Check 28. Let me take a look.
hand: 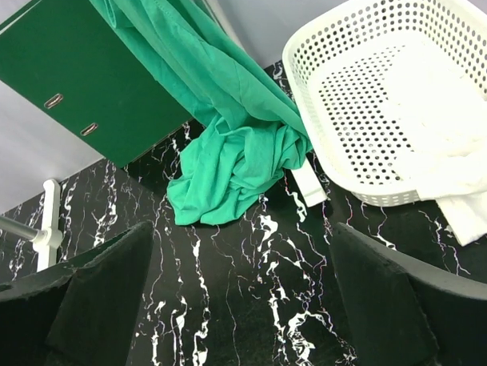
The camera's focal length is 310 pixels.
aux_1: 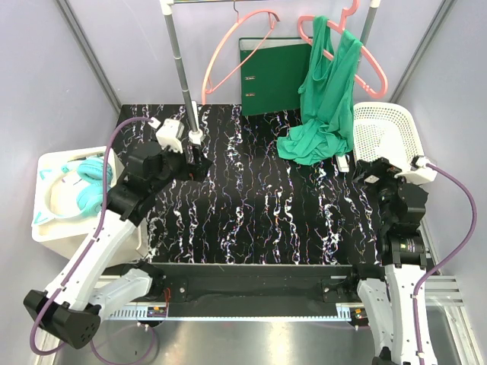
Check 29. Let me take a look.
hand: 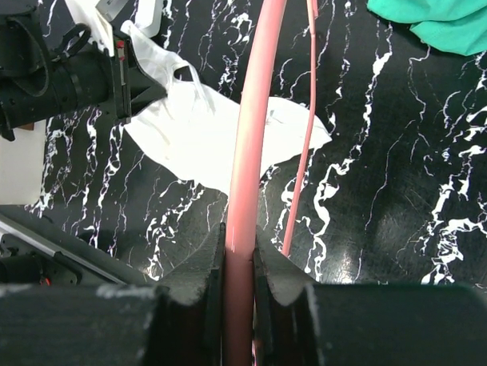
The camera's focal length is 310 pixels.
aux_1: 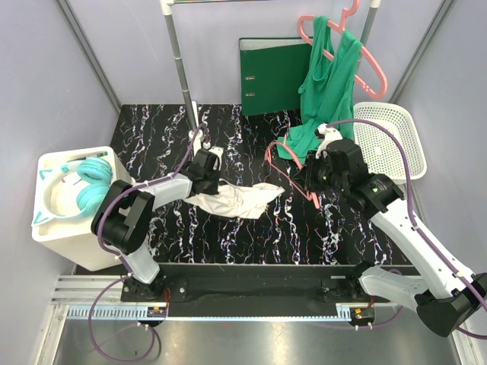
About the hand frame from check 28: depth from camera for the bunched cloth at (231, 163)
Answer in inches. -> 19.0 in
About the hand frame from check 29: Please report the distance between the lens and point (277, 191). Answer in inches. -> 15.5 in
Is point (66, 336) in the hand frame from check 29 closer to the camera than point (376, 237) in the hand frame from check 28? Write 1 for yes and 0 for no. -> 1
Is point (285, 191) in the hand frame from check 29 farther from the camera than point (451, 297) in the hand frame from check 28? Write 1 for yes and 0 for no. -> 1
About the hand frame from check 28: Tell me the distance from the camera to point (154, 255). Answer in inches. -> 21.0 in
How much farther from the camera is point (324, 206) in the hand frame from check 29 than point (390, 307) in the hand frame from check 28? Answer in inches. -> 11.2 in
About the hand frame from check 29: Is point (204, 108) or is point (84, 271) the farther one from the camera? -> point (84, 271)
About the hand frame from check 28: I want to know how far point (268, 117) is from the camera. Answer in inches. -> 16.7 in
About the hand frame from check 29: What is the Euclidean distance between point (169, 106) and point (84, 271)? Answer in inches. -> 11.7 in
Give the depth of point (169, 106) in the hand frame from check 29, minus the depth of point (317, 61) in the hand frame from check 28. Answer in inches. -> -4.6 in
